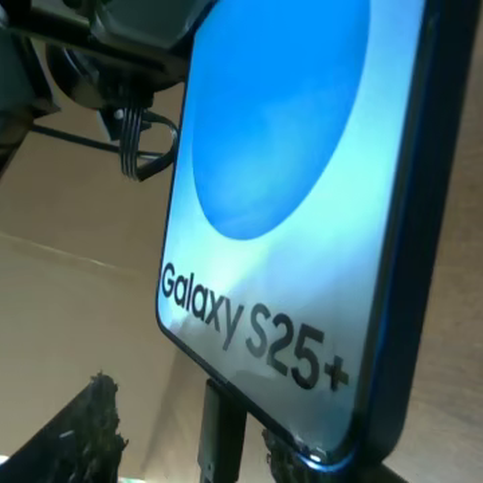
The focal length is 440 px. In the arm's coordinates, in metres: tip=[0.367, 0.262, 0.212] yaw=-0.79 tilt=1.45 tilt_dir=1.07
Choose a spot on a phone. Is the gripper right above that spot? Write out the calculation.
Phone: pixel (328, 82)
Where the gripper would land: (224, 405)
Gap right in the picture ≈ 0.066 m
Gap up in the picture ≈ 0.019 m
Picture right, in the arm's axes = (cos(yaw), sin(yaw)) = (cos(-0.79), sin(-0.79)) = (0.704, -0.710)
Picture up, in the arm's axes = (-sin(yaw), cos(yaw)) = (0.710, 0.704)
Move = gap right × picture right + gap up × picture up = 0.066 × (0.704, -0.710) + 0.019 × (0.710, 0.704) = (0.060, -0.033) m
Goal = tip + move = (0.367, 0.262) + (0.060, -0.033) = (0.427, 0.229) m
Length of the move = √(0.060² + (-0.033)²) = 0.068 m
Lined up (within 0.02 m)? 0.068 ≥ 0.02, so no
